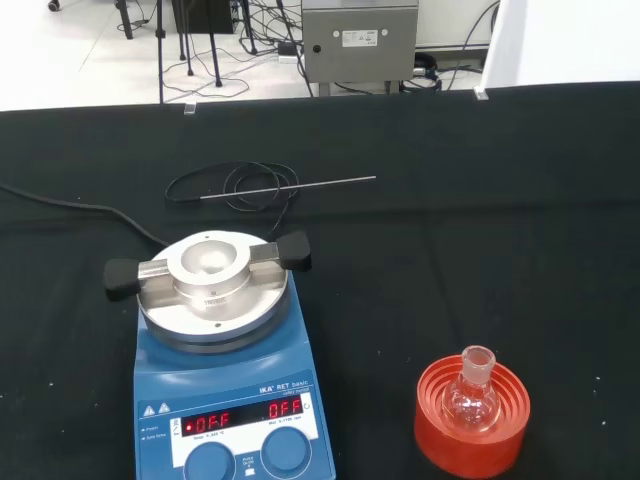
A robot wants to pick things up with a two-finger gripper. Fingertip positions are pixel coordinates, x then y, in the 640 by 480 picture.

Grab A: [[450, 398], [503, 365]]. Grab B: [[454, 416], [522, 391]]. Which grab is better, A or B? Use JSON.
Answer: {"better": "A", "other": "misses"}

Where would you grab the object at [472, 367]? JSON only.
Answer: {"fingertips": [[428, 373], [517, 389]]}

